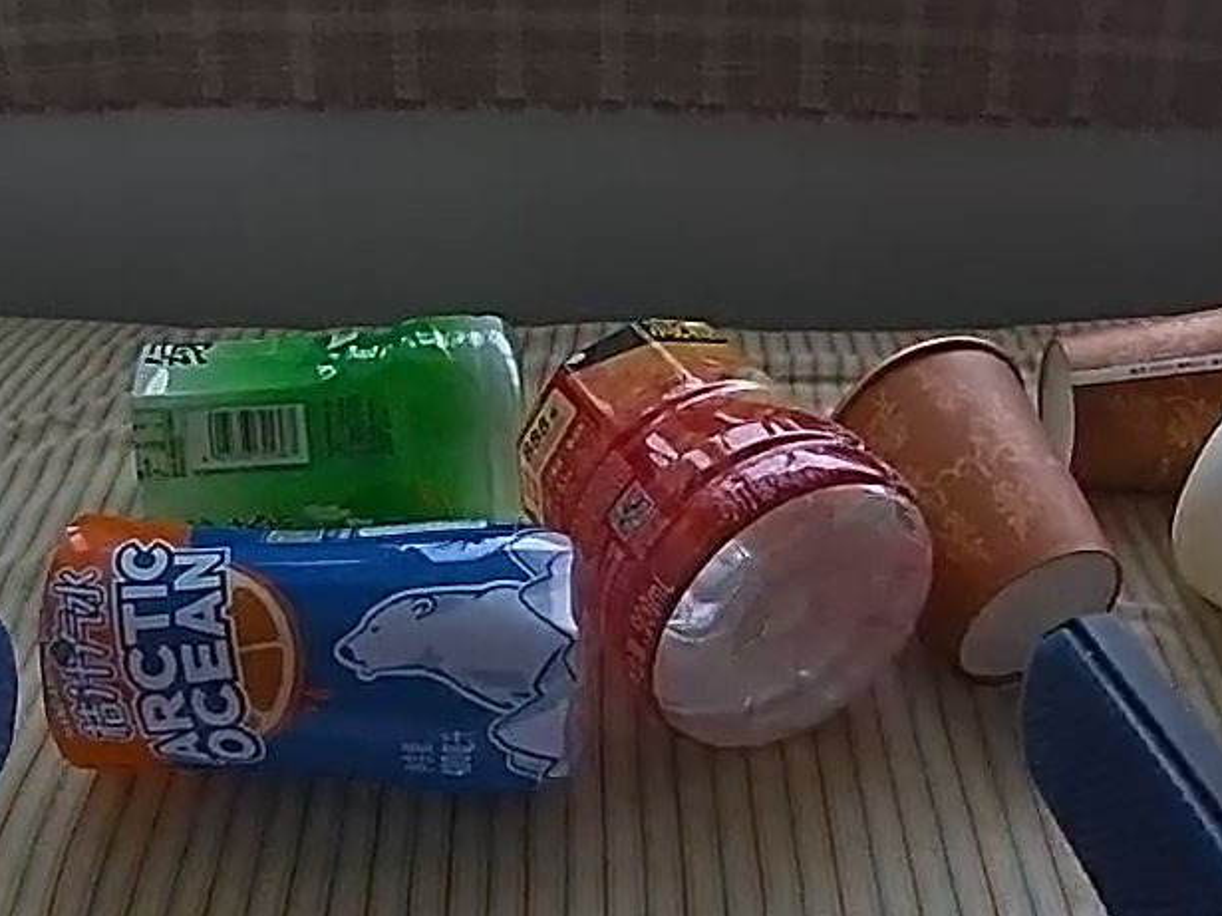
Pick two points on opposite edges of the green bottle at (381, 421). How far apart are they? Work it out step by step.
True size ≈ 11.5 cm
Edge pixels: (130, 432), (521, 415)
Size in the image = √((521 − 130)² + (432 − 415)²) = 391 px
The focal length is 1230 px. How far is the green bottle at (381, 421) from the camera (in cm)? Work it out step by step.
Distance = focal length × true size ÷ size in the image = 1230 × 11.5 ÷ 391 = 36.2 cm
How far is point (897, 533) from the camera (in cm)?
27.7
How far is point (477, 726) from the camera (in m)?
0.251
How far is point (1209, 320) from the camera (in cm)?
37.3
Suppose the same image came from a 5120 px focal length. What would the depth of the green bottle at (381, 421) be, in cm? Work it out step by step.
Distance = focal length × true size ÷ size in the image = 5120 × 11.5 ÷ 391 = 150.6 cm
